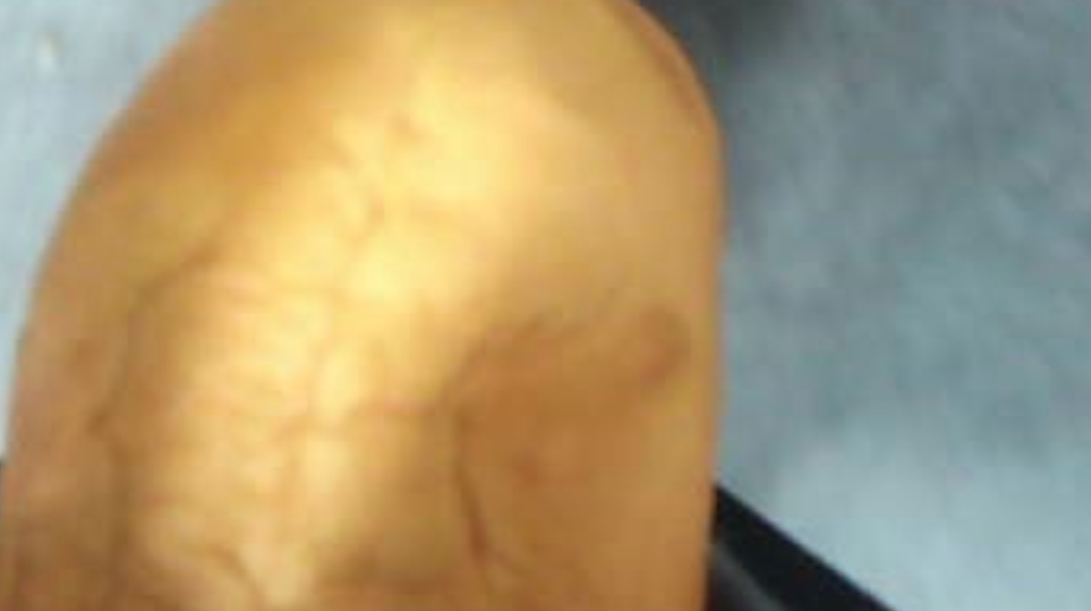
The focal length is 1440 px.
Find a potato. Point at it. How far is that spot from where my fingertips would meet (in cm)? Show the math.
Where the fingertips would meet: pixel (356, 484), depth ≈ 13.4 cm
Potato: pixel (343, 577), depth ≈ 8.2 cm
Ahead = object depth - fingertip depth = 8.2 - 13.4 = -5.2 cm
Right of the fingertips ≈ -0.1 cm
Down from the fingertips ≈ -0.5 cm
Distance = √(ahead² + right² + down²) = √((-5.2)² + (-0.1)² + (-0.5)²) = 5.2 cm
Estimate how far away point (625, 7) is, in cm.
10.8
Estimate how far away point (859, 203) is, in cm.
14.1
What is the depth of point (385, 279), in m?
0.09
